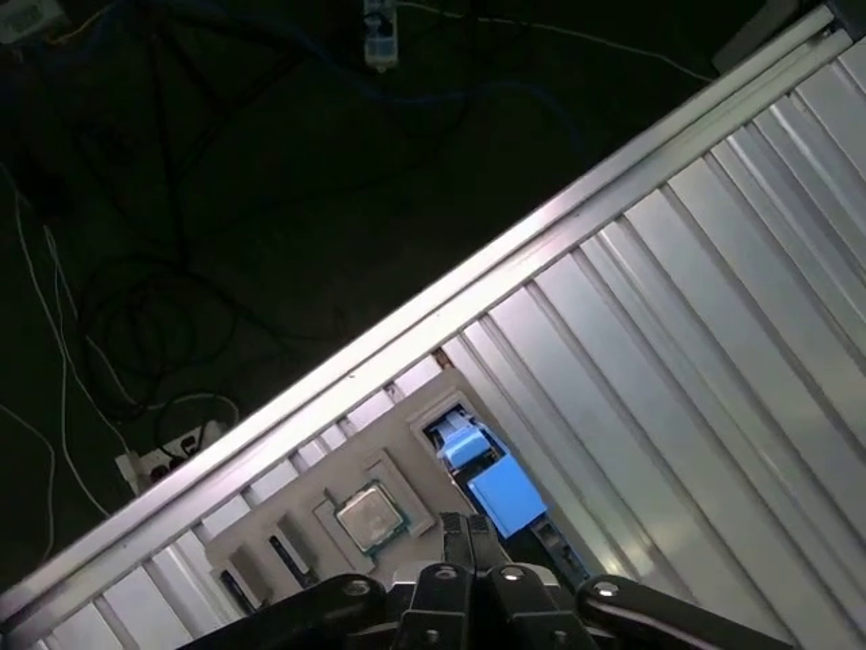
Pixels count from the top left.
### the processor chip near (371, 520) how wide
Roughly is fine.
3 centimeters.

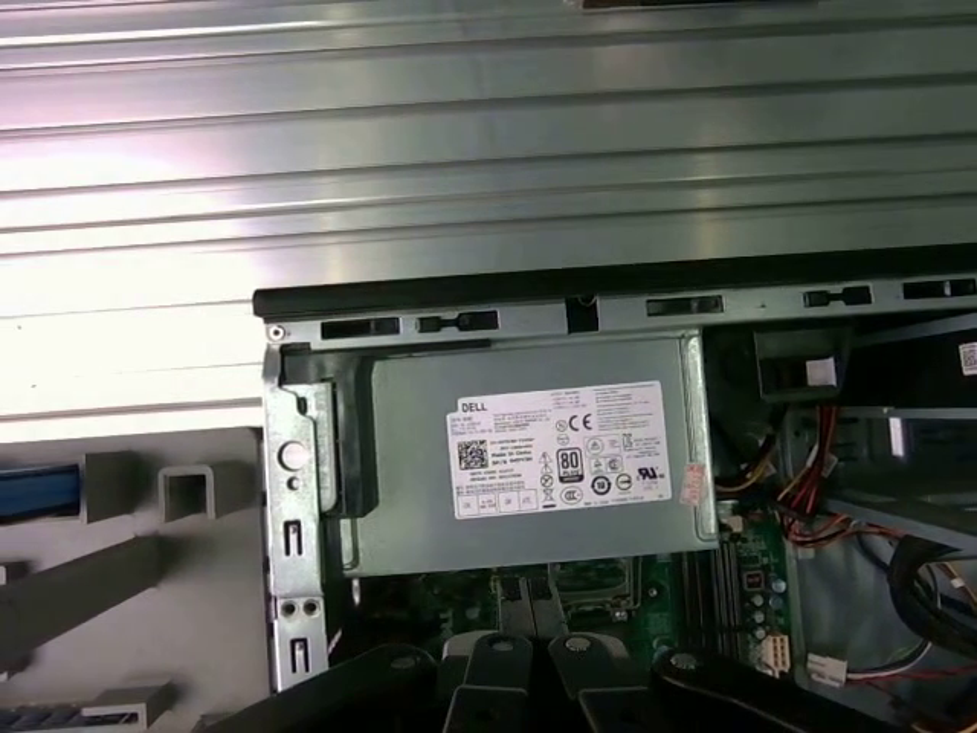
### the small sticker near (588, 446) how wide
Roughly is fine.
4 centimeters.

